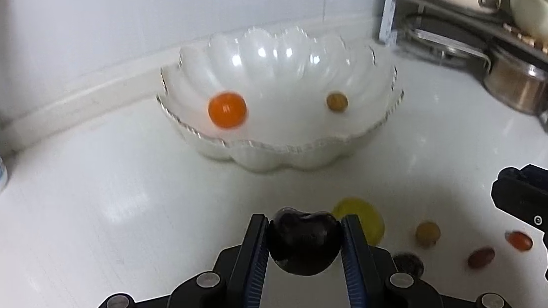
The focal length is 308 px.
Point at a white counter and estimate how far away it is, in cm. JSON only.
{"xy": [108, 230], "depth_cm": 23.7}
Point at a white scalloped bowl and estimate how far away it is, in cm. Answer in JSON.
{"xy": [278, 150], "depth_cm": 24.4}
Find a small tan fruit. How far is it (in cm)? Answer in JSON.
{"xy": [337, 100], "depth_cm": 37.5}
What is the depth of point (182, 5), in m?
0.379
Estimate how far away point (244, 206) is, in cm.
27.7
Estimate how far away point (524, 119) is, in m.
0.434
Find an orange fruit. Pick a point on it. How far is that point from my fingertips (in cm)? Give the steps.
Where the fingertips would meet: pixel (303, 224), depth ≈ 13.1 cm
Orange fruit: pixel (228, 109), depth ≈ 33.4 cm
Forward = object depth − fingertip depth = 33.4 − 13.1 = 20.3 cm
Right of the fingertips ≈ -8.4 cm
Down from the fingertips ≈ -7.3 cm
Total distance = √(forward² + right² + down²) = √(20.3² + (-8.4)² + (-7.3)²) = 23.2 cm
